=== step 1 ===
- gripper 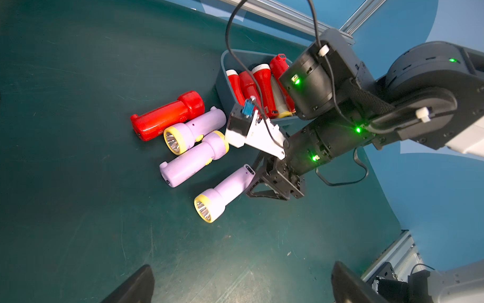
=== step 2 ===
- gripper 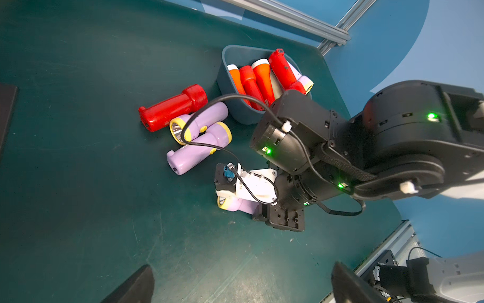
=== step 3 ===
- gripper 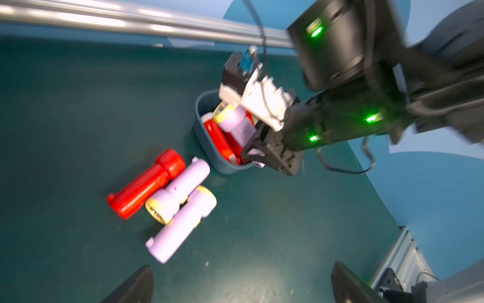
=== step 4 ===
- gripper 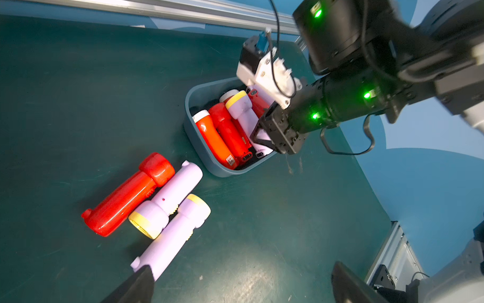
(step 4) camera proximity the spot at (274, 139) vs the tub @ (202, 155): The spot at (274, 139)
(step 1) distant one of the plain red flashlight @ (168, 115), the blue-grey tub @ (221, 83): The blue-grey tub
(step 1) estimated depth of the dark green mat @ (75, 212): 22.4 cm
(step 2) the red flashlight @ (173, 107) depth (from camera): 31.3 cm
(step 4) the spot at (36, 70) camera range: 26.4 cm
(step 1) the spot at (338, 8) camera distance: 66.5 cm
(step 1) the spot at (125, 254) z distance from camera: 23.3 cm
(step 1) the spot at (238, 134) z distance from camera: 23.2 cm
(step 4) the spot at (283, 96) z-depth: 24.2 cm
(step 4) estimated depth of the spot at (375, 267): 48.9 cm
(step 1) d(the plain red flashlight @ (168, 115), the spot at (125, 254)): 19.9 cm
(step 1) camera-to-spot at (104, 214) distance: 23.7 cm
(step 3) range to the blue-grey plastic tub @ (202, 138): 35.0 cm
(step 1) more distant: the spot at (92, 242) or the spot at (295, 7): The spot at (295, 7)
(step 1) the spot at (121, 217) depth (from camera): 24.4 cm
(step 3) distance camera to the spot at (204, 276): 28.6 cm
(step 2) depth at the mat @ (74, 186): 23.6 cm
